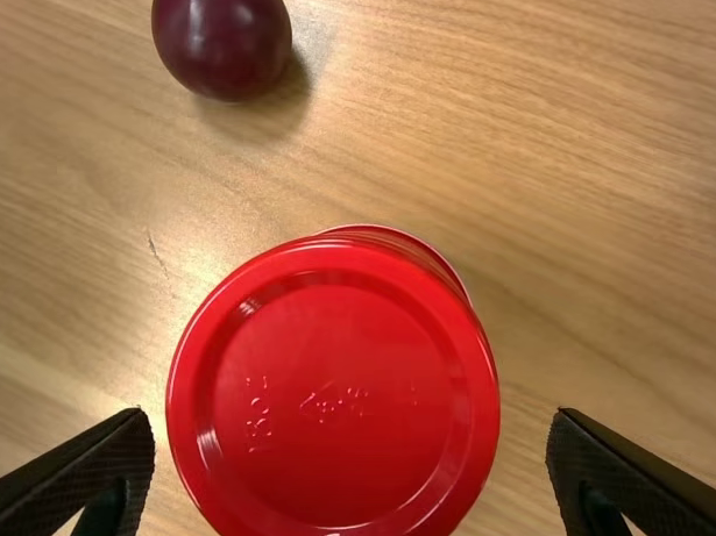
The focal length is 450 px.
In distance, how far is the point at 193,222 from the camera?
0.200m

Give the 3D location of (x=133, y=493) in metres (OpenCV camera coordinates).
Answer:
(-0.044, 0.044, 0.087)

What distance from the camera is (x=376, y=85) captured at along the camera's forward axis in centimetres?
19.7

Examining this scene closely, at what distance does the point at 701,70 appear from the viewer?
7.52 inches

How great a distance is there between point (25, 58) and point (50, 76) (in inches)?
0.61

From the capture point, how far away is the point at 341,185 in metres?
0.197

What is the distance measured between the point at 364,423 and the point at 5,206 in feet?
0.700

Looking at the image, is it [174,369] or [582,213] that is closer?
[174,369]

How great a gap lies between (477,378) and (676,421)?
0.161 metres

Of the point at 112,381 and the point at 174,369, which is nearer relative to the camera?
the point at 174,369

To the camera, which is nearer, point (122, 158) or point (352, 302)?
point (352, 302)

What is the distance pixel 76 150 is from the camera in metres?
0.204

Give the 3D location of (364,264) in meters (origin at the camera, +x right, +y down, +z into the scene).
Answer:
(0.001, -0.001, 0.081)

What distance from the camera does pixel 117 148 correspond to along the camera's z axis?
203 mm

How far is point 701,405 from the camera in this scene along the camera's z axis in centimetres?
18.8

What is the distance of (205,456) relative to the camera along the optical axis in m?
0.084

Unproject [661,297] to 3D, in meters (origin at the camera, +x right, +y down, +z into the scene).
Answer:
(0.127, 0.012, 0.190)

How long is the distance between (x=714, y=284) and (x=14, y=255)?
308mm

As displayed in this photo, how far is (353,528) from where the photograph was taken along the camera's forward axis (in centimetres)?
8.3

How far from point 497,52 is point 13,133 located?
0.224 metres

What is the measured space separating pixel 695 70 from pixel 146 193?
24.3 cm
